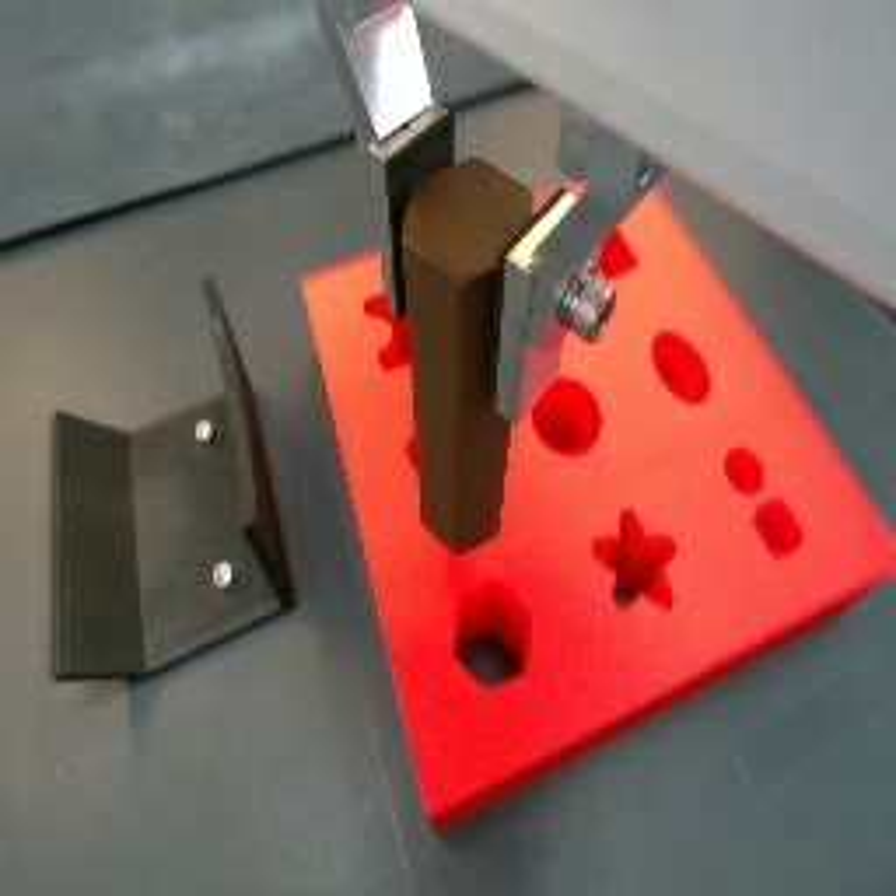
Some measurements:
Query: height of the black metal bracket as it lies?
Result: 6.5 centimeters.
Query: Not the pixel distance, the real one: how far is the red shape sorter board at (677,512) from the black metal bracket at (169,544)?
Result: 26.3 centimeters.
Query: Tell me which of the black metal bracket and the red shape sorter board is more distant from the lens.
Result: The black metal bracket.
